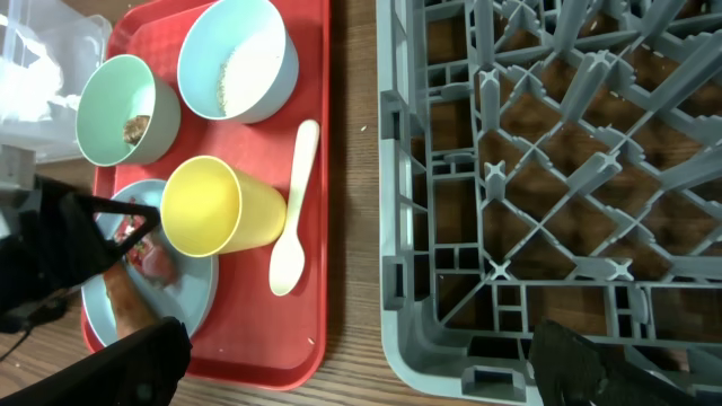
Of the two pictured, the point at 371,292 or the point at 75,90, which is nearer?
the point at 371,292

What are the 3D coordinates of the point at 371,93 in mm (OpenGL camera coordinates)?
(13, 97, -327)

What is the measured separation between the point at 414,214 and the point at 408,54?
0.371 feet

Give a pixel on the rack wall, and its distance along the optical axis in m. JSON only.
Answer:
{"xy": [389, 227], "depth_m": 0.201}

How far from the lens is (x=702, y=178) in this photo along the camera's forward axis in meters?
0.193

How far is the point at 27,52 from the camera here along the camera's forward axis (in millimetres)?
380

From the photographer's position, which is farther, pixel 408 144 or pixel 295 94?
pixel 295 94

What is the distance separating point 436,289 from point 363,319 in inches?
2.71

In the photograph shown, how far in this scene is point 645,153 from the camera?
9.75 inches

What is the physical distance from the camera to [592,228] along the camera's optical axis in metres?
0.251

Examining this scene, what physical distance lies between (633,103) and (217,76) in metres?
0.361

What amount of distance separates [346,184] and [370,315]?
113 millimetres

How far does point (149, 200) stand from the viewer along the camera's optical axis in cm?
37.9

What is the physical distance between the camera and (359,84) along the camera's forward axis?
33.2 cm

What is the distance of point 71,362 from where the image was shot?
41.9 cm

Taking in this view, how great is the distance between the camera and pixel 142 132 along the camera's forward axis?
0.376 metres

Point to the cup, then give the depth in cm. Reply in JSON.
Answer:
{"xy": [220, 205], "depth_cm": 31.9}

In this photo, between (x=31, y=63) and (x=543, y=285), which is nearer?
(x=543, y=285)

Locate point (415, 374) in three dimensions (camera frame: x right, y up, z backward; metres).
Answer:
(0.030, -0.089, -0.187)
